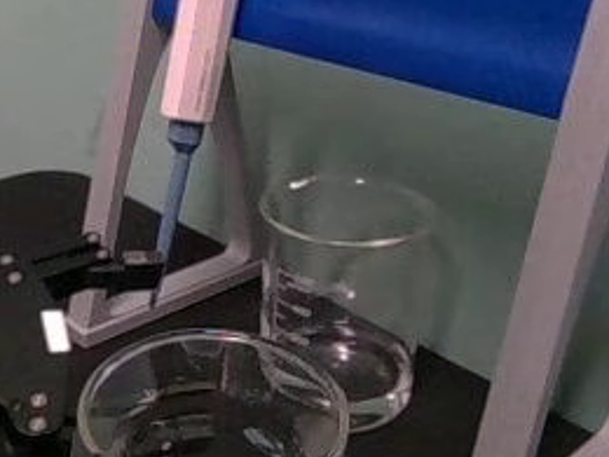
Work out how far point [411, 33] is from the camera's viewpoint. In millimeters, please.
414 millimeters
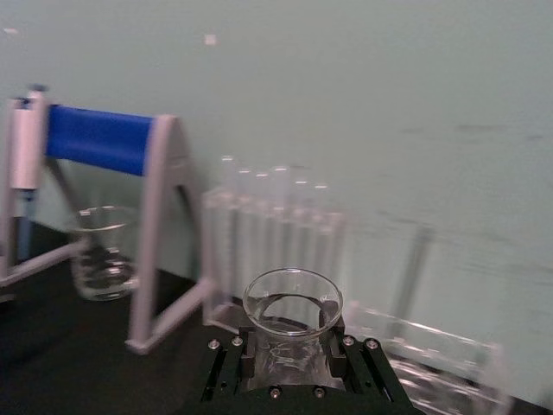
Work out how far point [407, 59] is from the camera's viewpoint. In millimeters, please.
324 millimeters
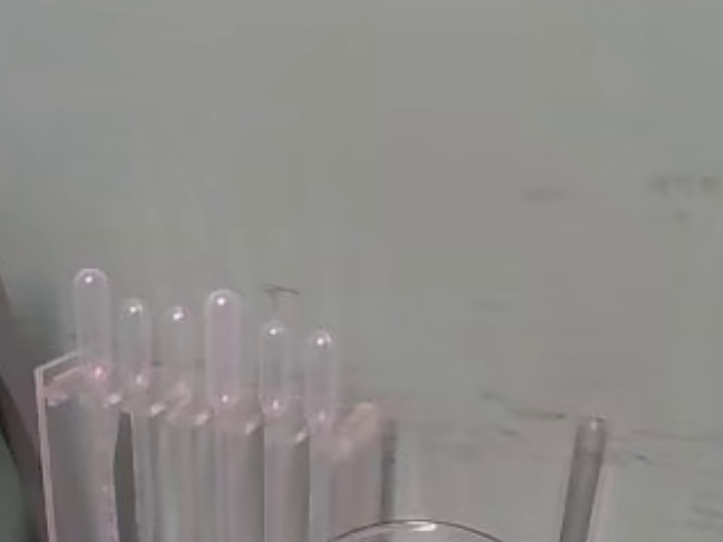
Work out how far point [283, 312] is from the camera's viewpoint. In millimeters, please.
429 millimeters
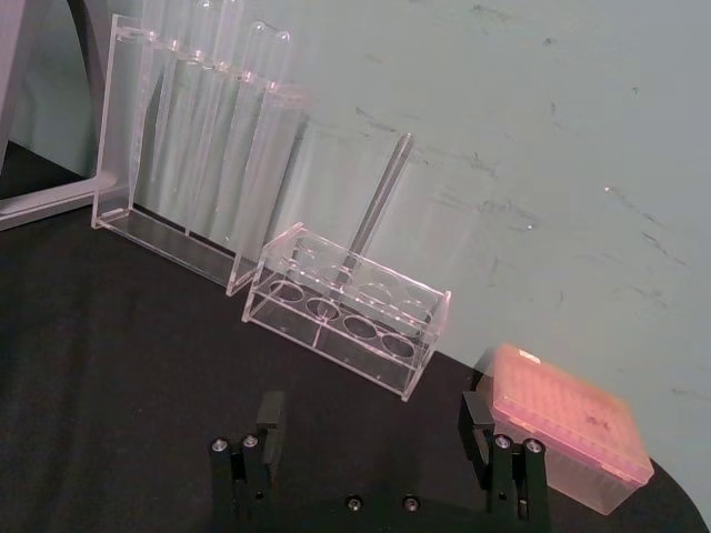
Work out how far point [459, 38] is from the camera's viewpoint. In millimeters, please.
333 millimeters
